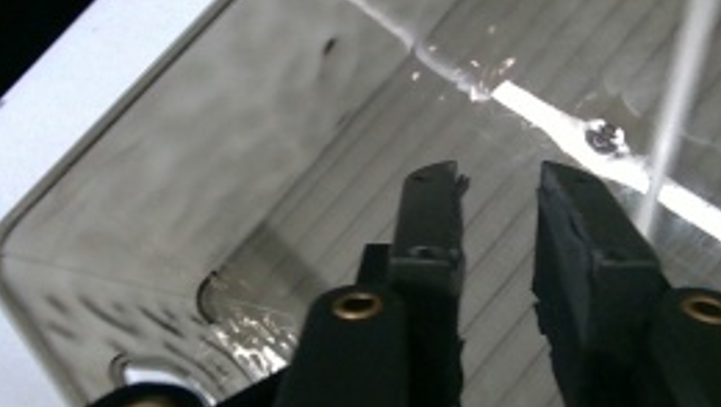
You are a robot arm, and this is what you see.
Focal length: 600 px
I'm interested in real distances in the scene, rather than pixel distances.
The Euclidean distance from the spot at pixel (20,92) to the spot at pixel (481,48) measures 207 millimeters.
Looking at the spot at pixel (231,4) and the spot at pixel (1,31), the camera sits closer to the spot at pixel (231,4).
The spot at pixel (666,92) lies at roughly 174 millimeters from the camera.
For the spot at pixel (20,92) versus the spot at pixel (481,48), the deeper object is the spot at pixel (20,92).
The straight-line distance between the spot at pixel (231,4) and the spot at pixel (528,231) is 105 millimeters.
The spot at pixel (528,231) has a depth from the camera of 179 millimeters.
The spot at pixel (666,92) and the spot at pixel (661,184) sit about 30 millimeters from each other.
